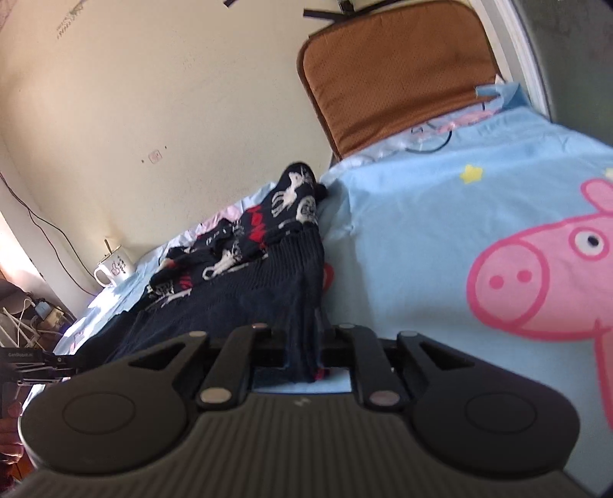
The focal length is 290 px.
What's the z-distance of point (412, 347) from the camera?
Maybe 7.8cm.
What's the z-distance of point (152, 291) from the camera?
Maybe 40.6cm.
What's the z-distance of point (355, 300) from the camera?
Maybe 20.5cm.
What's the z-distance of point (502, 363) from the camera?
Maybe 10.8cm.
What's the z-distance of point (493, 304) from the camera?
Maybe 13.8cm.
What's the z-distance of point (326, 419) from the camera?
Maybe 5.0cm.
